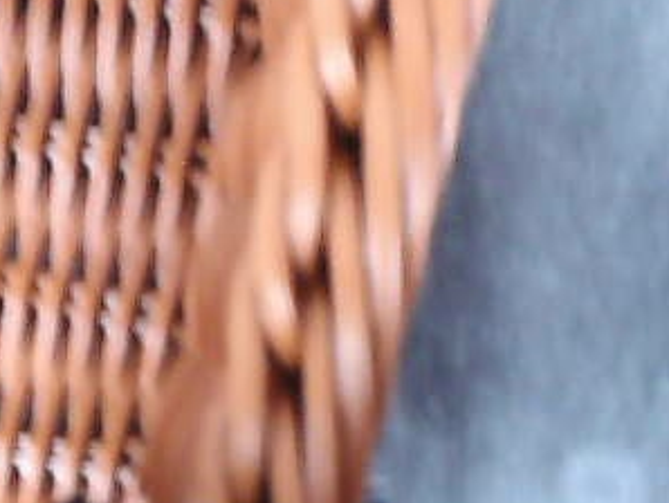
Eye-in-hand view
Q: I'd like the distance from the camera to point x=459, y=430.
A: Approximately 0.145 m
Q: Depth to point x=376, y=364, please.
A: Approximately 0.096 m
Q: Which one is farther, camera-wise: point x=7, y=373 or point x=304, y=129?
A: Point x=7, y=373
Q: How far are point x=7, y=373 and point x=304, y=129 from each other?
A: Approximately 0.072 m
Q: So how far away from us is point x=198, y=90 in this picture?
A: Approximately 0.139 m
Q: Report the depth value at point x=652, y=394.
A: Approximately 0.141 m
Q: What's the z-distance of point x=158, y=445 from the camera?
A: Approximately 0.107 m
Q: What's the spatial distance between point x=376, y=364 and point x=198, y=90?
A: Approximately 0.058 m
